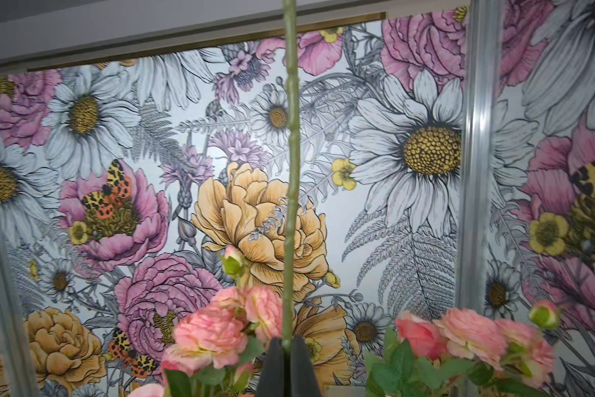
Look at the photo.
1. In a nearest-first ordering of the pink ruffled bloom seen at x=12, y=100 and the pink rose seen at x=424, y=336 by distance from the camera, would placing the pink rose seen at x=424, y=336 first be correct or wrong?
correct
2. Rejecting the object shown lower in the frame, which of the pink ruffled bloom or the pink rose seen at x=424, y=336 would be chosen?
the pink ruffled bloom
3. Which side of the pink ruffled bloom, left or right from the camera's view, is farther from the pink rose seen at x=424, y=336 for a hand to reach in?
left
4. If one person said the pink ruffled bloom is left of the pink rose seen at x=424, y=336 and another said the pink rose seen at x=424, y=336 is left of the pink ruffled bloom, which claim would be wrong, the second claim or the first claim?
the second claim
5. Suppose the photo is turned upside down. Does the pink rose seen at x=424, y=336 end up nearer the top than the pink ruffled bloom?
yes
